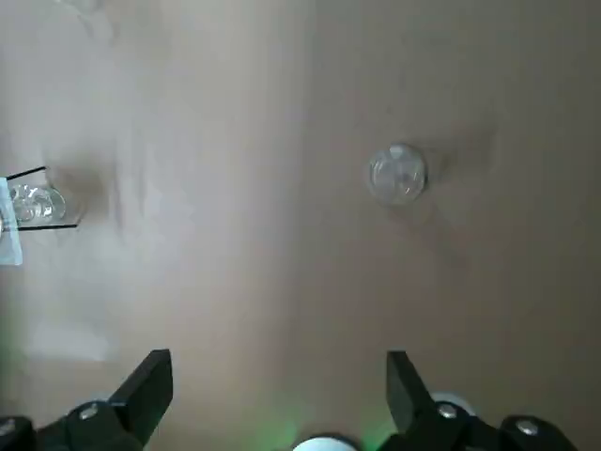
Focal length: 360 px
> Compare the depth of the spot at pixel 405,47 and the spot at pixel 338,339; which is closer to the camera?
The spot at pixel 405,47.
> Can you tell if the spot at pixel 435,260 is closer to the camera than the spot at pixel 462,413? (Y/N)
N.
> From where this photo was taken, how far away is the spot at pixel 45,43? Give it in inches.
22.8 inches.
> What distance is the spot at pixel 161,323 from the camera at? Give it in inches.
25.9 inches.
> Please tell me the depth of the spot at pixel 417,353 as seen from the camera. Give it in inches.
23.9 inches.
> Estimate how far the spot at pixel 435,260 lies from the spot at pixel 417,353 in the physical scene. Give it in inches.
6.5 inches.
